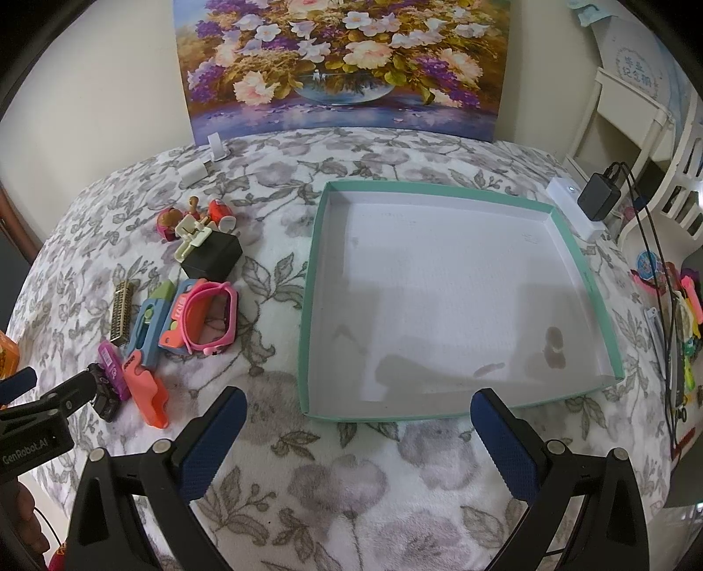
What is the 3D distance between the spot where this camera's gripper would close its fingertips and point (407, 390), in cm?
7.4

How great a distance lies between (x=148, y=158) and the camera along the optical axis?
1.386 feet

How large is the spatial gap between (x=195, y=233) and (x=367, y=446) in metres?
0.240

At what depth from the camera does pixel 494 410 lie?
3.30 inches

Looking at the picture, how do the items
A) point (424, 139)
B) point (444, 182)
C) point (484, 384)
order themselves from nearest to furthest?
point (484, 384) → point (444, 182) → point (424, 139)

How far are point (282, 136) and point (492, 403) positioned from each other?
1.608 feet

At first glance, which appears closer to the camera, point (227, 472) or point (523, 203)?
point (227, 472)

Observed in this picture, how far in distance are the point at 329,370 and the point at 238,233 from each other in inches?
7.36

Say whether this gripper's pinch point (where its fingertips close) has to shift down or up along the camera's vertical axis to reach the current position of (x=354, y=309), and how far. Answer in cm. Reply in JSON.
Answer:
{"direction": "up", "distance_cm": 3.6}

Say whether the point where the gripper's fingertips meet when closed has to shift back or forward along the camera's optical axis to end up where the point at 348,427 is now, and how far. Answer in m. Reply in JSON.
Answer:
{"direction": "forward", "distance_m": 0.049}

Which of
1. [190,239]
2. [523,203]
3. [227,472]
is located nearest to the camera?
[227,472]

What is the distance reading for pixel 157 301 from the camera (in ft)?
0.695

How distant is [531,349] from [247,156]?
46.6 cm

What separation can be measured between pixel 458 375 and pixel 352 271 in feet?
0.415

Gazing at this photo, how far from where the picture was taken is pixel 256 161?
1.136ft

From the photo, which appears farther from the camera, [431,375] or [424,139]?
[424,139]

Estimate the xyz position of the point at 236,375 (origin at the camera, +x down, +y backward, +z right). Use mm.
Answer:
(53, -196, -96)

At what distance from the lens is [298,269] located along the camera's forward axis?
0.246 metres

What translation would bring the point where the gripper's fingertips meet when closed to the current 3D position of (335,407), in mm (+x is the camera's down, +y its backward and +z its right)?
(34, -55, -16)

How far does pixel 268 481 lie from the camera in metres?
0.156

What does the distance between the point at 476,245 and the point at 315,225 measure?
164mm

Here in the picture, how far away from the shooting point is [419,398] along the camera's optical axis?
187mm

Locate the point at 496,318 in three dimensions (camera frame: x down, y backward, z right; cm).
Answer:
(0.8, -21.7, 12.4)

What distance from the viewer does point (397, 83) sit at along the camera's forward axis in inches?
13.05

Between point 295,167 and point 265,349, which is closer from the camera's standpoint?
point 265,349

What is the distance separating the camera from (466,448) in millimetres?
168

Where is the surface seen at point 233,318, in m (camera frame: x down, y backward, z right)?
(0.007, -0.205, -0.100)
